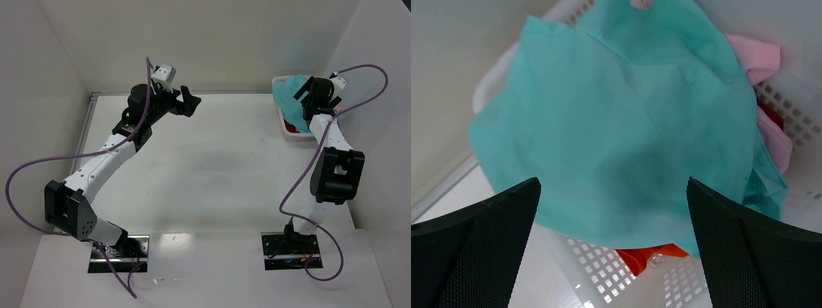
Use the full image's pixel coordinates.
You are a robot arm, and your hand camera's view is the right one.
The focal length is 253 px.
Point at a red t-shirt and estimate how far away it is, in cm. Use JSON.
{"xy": [642, 257], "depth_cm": 27.0}
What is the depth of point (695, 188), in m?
0.135
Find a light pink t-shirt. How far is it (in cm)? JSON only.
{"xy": [763, 60], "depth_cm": 20.7}
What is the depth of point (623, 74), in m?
0.209
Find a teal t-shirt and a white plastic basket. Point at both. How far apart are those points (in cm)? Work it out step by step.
Teal t-shirt: at (623, 128), depth ≈ 20.1 cm
White plastic basket: at (596, 272), depth ≈ 24.2 cm
Offset in the image plane ≈ 13.8 cm
Depth offset = 24.2 - 20.1 = 4.1 cm
Straight-line distance = √(offset in the image plane² + depth offset²) = √(13.8² + 4.1²) = 14.4 cm
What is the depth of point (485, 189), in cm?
40.7
